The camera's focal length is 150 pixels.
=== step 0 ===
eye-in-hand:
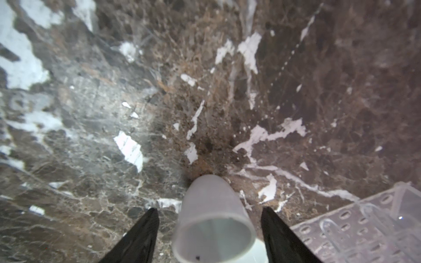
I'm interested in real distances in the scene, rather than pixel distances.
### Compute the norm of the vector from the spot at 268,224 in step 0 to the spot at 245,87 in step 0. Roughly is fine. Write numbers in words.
seven centimetres

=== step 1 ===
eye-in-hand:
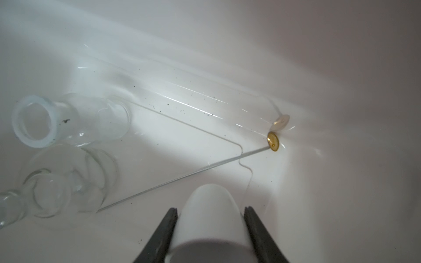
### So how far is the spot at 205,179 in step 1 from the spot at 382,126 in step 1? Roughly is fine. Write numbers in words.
twenty centimetres

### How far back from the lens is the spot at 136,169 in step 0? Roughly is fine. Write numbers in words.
ten centimetres

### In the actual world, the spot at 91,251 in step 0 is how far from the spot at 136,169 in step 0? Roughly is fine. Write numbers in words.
ten centimetres

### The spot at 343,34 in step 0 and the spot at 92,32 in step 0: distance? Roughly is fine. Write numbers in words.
thirteen centimetres

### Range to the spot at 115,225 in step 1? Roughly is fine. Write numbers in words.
nineteen centimetres

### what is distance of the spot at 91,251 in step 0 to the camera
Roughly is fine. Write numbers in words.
thirteen centimetres

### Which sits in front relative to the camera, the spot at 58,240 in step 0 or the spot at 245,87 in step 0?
the spot at 245,87 in step 0

